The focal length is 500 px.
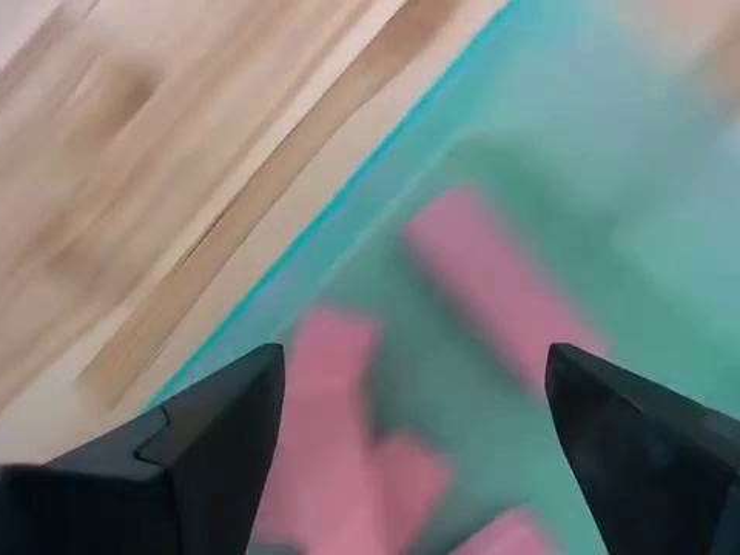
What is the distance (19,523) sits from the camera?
0.117ft

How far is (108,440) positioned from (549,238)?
15.1 centimetres

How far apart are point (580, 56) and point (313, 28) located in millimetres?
94

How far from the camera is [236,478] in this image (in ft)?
0.258

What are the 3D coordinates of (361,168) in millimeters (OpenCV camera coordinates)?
(-3, -37, 173)

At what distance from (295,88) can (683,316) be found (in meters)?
0.160

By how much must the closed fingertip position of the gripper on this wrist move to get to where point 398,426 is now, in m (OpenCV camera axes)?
(-0.001, 0.032, 0.064)

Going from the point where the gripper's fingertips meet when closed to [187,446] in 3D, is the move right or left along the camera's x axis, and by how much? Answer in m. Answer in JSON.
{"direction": "left", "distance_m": 0.034}

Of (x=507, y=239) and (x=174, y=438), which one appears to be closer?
(x=174, y=438)

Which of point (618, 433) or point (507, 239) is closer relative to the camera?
point (618, 433)

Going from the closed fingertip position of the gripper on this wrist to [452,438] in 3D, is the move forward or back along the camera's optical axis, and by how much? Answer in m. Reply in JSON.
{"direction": "forward", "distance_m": 0.065}

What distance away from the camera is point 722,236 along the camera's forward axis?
17.8cm

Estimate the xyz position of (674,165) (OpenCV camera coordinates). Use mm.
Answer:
(109, -40, 177)

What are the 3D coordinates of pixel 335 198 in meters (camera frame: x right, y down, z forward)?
(-0.012, -0.027, 0.172)

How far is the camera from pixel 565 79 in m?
0.175

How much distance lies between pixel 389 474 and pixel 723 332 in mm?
131

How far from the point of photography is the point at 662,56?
17.6 cm

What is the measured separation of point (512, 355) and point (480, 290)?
0.026 metres

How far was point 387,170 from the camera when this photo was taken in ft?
0.567

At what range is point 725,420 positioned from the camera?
0.071 metres

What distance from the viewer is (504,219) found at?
0.571 feet

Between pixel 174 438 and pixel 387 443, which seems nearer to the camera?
pixel 174 438

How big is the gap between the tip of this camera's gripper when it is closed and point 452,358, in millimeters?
68

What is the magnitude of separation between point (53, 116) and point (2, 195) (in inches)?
1.25

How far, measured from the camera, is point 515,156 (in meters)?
0.174
